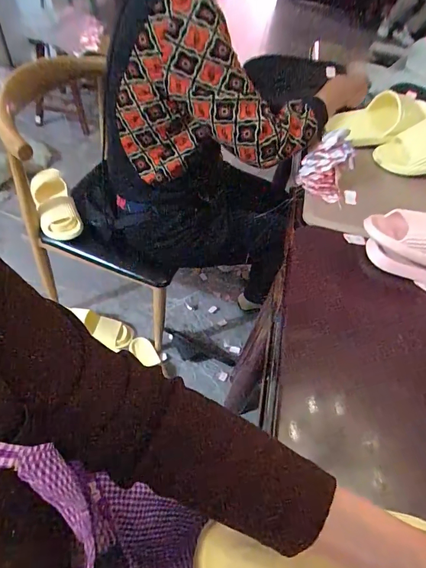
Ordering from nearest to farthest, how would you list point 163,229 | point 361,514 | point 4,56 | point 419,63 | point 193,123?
point 361,514, point 193,123, point 163,229, point 419,63, point 4,56

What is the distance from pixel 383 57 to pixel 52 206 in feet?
3.94

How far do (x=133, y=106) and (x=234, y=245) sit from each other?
1.430ft

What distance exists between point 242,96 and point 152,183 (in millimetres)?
276

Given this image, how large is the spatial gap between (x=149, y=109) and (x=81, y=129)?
1.28 metres

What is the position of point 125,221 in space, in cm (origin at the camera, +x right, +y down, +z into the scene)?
(-22.6, -16.1, 91.3)

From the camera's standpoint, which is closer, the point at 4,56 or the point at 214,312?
the point at 214,312

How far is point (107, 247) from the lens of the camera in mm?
940

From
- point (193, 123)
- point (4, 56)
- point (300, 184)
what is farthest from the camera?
point (4, 56)

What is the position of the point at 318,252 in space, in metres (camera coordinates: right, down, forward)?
(0.180, -0.053, 0.602)

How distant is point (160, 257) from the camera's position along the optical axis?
0.98m

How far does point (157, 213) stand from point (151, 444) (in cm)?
67.5

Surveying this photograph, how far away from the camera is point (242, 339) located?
1.32 metres

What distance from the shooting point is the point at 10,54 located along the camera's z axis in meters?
1.73

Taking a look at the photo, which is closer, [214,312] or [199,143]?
[199,143]

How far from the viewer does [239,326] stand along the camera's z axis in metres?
1.36

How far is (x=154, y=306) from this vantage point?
1306 mm

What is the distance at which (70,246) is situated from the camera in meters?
0.94

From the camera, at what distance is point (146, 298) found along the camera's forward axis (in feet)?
4.29

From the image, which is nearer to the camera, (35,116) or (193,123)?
(193,123)

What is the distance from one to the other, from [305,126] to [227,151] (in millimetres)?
167

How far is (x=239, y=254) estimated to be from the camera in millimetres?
1018

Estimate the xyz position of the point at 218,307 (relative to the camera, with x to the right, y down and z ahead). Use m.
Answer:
(0.020, 0.094, 1.386)
